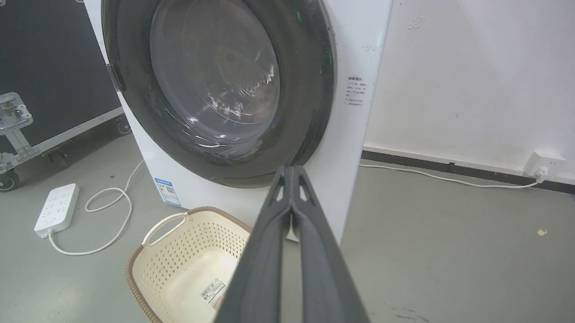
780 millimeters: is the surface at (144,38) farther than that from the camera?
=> No
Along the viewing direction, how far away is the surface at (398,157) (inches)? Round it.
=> Approximately 38 inches
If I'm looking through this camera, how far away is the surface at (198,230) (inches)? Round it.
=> Approximately 24 inches
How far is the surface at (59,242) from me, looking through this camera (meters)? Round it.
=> Approximately 0.67 meters
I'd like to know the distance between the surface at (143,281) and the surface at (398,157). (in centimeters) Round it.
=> Approximately 98 centimeters
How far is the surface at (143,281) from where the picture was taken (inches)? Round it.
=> Approximately 18 inches
